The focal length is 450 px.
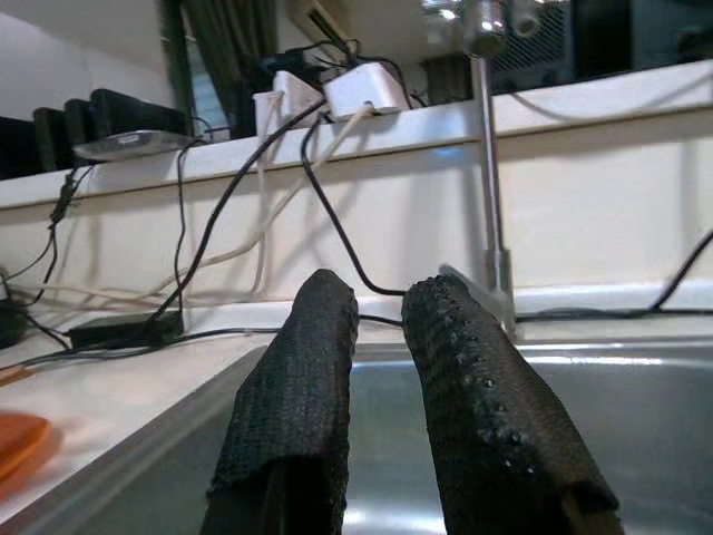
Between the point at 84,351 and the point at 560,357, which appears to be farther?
the point at 84,351

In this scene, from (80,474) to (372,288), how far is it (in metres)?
0.272

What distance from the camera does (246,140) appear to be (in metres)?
0.507

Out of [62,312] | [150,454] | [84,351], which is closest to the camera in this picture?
[150,454]

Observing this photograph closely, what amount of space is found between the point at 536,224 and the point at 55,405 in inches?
19.49

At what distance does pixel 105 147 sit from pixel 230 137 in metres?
0.145

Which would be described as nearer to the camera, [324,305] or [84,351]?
[324,305]

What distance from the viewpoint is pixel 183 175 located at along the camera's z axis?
539 millimetres

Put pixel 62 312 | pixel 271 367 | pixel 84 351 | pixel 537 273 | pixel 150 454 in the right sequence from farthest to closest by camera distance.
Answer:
pixel 62 312
pixel 84 351
pixel 537 273
pixel 150 454
pixel 271 367

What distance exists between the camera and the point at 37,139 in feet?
2.222

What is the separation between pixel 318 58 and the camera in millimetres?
551

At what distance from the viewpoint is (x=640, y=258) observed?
0.442 m

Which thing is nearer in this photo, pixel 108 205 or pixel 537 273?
pixel 537 273

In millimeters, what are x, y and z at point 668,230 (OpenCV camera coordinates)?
(302, -30, 431)

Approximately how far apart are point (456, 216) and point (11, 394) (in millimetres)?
492

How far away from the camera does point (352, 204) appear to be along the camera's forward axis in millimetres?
514

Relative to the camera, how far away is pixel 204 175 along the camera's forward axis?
0.531 meters

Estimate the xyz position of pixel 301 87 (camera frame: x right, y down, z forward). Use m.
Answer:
(-0.065, -0.202, 0.520)

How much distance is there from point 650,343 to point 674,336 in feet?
0.121

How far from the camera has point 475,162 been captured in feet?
1.539

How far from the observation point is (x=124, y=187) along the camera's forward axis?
57.4 centimetres

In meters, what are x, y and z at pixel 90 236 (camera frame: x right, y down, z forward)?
(-0.379, -0.035, 0.631)

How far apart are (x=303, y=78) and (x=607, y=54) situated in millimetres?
336
